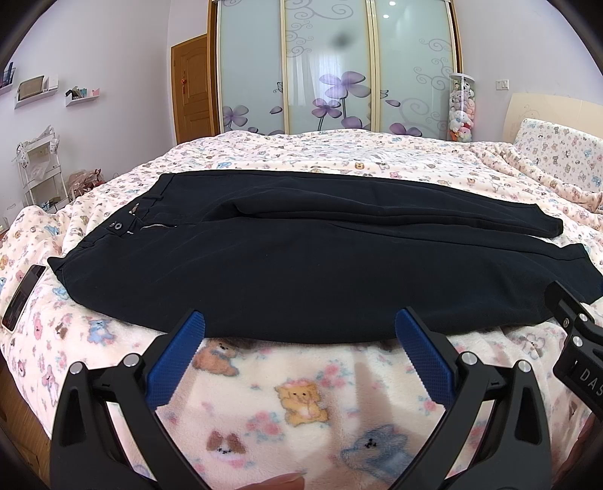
Question: Could you estimate how far the wardrobe at 332,68 is from the camera?
Answer: The wardrobe at 332,68 sits about 1.69 m away.

Question: So how far away from us is pixel 389,122 in this picture?
Answer: Maybe 1.87 m.

Question: How far is the wooden door at 190,87 located from the wardrobe at 332,68?
Answer: It's about 1.99 m.

Question: Does the camera see the wooden door at 190,87 from a shorter distance than pixel 393,255? (yes/no)
Answer: no

Question: Along the viewing direction, how far away is pixel 167,271?
Answer: Estimated at 0.21 m.

Question: Which one is closer to the lens, pixel 198,87 or pixel 243,87, in this image?
Answer: That would be pixel 243,87.

Question: In three-dimensional space, how far apart are pixel 282,332 and pixel 198,87?
Answer: ~3.36 m

Question: Estimate the distance between the camera and pixel 282,332.
Answer: Somewhere near 0.15 m.

